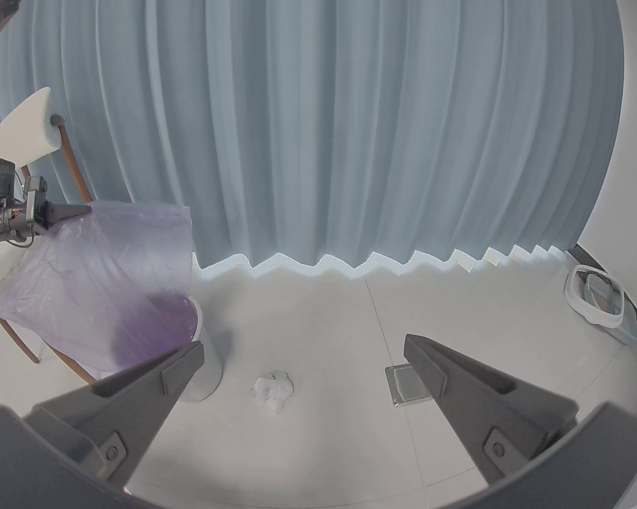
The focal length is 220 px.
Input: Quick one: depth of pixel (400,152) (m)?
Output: ~0.647 m
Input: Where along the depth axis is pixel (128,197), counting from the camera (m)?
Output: ~0.665 m
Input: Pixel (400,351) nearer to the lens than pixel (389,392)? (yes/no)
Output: No
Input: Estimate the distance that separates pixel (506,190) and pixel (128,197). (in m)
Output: ~1.479 m
